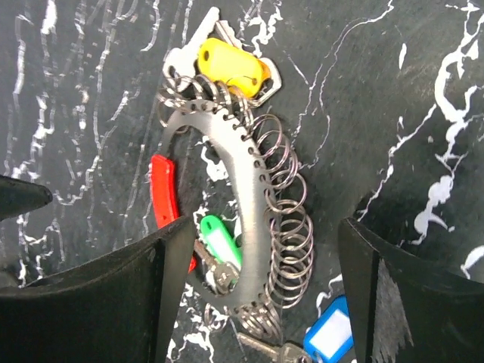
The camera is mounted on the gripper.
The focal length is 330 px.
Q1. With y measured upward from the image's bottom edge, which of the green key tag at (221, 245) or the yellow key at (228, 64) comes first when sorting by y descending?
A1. the yellow key

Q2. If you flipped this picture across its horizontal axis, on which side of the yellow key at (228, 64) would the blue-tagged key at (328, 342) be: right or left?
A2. right

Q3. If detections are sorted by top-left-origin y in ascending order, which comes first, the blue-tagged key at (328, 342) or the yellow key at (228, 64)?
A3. the yellow key

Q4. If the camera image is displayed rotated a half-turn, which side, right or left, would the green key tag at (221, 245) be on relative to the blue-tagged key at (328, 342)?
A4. right

